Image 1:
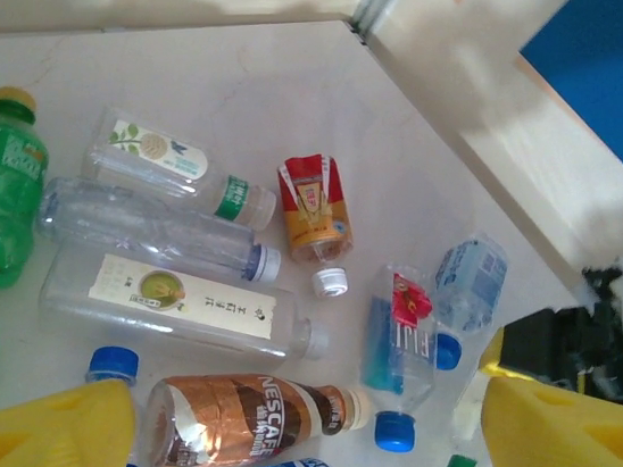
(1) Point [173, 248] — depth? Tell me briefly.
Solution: Estimated at 32.8 cm.
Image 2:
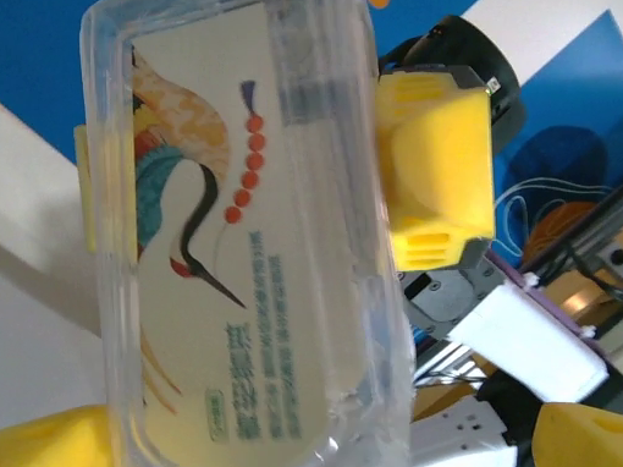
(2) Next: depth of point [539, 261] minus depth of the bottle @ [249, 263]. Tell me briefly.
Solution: I'd say 62.4 cm.
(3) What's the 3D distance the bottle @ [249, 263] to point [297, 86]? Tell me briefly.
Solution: That's roughly 3.2 cm.
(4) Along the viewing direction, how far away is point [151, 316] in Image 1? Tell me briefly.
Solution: Roughly 28.9 cm from the viewpoint.
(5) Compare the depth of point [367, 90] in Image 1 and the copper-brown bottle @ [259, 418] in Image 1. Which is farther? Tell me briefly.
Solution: Point [367, 90] in Image 1 is deeper.
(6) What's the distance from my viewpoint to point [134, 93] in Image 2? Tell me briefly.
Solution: Roughly 9.2 cm.
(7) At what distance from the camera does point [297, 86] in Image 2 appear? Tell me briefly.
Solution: The camera is 8.6 cm from point [297, 86] in Image 2.
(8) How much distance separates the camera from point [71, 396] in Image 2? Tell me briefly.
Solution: Its depth is about 48.7 cm.
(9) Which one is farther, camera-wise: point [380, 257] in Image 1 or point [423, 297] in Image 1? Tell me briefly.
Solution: Point [380, 257] in Image 1 is further away.
